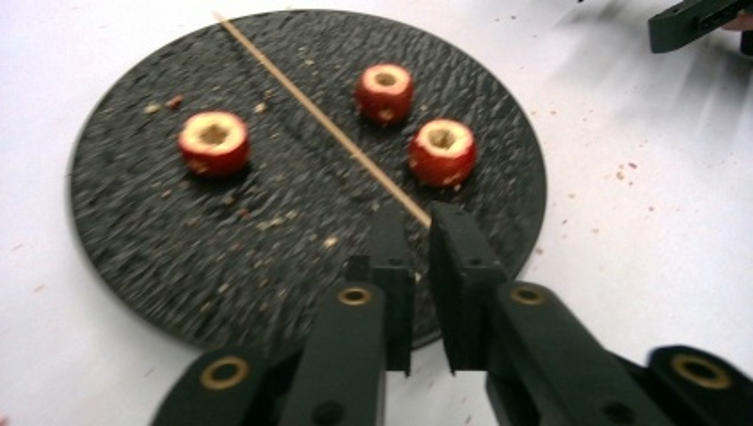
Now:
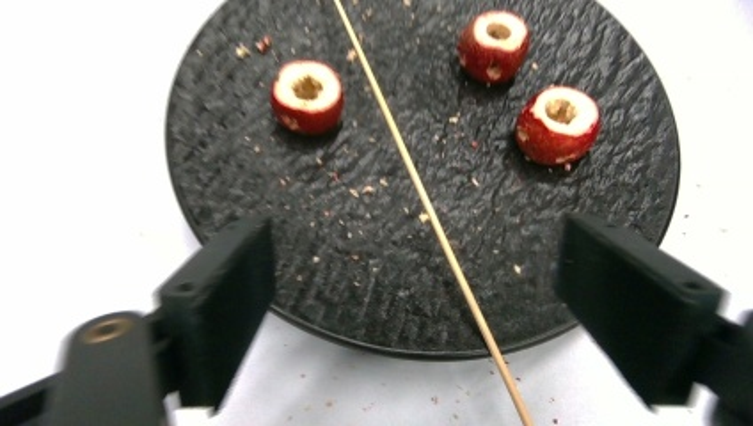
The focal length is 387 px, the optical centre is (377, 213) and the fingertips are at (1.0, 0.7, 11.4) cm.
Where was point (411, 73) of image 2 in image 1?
[315, 120]
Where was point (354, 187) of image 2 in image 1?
[262, 221]
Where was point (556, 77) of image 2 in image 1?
[442, 115]
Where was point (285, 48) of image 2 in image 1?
[195, 104]
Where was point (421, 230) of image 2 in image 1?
[327, 254]
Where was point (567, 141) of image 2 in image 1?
[448, 162]
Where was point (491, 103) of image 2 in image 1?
[388, 140]
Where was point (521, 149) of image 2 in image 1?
[415, 176]
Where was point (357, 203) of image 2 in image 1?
[265, 235]
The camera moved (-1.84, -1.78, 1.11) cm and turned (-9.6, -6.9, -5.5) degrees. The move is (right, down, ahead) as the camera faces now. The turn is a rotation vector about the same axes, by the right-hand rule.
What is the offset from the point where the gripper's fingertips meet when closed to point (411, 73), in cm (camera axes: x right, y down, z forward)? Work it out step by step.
Same point in image 1: (315, 120)
Lens distortion: small
Corrected for the turn = (315, 120) rotated by (9.6, 6.9, 5.5) degrees = (373, 46)
Shift in x = 373 − 411 = -38 px
Pixels from centre = 373 − 377 = -4 px
Depth = (focal length × move right − pixels from centre × move ahead) / shift = (387 × (-1.84) − (-4) × 1.11) / (-38) = (-712.08 − (-4.44)) / (-38) = -707.64 / (-38) = 18.6 cm
Right of the camera = (x − centre x) × depth / focal length = (411 − 377) × 18.6 / 387 = 1.6 cm
Down from the camera = (y − centre y) × depth / focal length = (73 − 213) × 18.6 / 387 = -6.7 cm
Offset = (right, down, depth) − fingertips = (1.6, -6.7, 18.6) − (1.0, 0.7, 11.4) = (0.6, -7.4, 7.2) cm
Would closing now pinch that exact spot? no
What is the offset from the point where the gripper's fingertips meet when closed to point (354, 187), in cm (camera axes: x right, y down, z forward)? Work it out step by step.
Same point in image 1: (262, 221)
Lens distortion: small
Corrected for the turn = (262, 221) rotated by (9.6, 6.9, 5.5) degrees = (313, 148)
Shift in x = 313 − 354 = -41 px
Pixels from centre = 313 − 377 = -64 px
Depth = (focal length × move right − pixels from centre × move ahead) / shift = (387 × (-1.84) − (-64) × 1.11) / (-41) = (-712.08 − (-71.04)) / (-41) = -641.04 / (-41) = 15.6 cm
Right of the camera = (x − centre x) × depth / focal length = (354 − 377) × 15.6 / 387 = -0.9 cm
Down from the camera = (y − centre y) × depth / focal length = (187 − 213) × 15.6 / 387 = -1.0 cm
Offset = (right, down, depth) − fingertips = (-0.9, -1.0, 15.6) − (1.0, 0.7, 11.4) = (-1.9, -1.7, 4.2) cm
Would closing now pinch that exact spot? no
